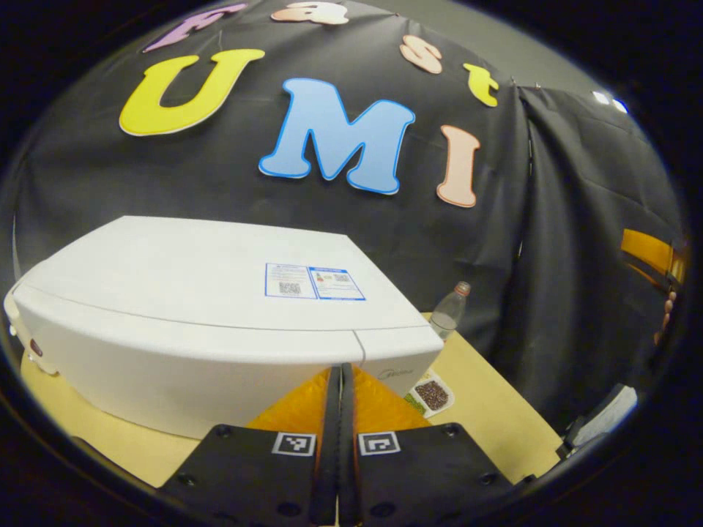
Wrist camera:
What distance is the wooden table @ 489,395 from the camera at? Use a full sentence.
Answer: The camera sees the wooden table @ 489,395 at a depth of 16.5 inches.
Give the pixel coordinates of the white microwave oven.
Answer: 210,315
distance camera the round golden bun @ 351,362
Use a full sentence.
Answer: I can't see the round golden bun here.
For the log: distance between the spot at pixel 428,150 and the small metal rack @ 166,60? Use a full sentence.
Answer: I can't see the small metal rack here.
